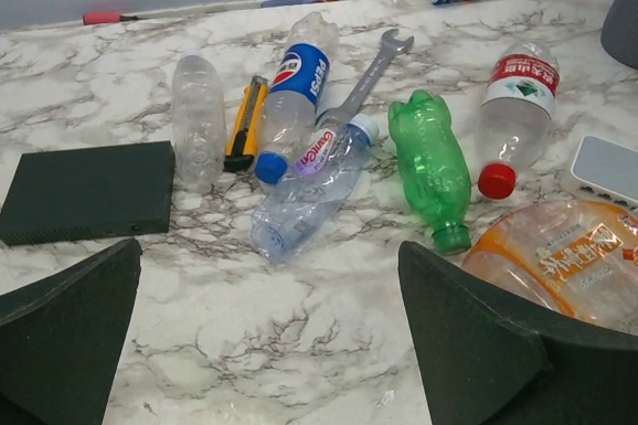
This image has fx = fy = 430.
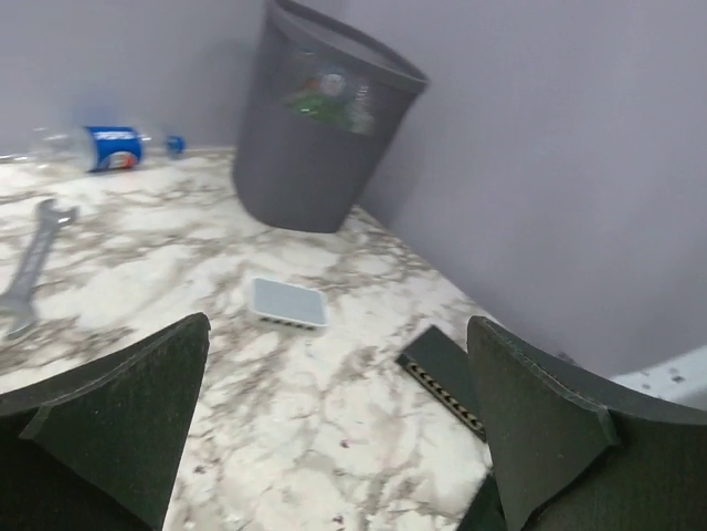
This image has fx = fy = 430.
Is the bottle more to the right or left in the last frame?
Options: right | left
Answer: left
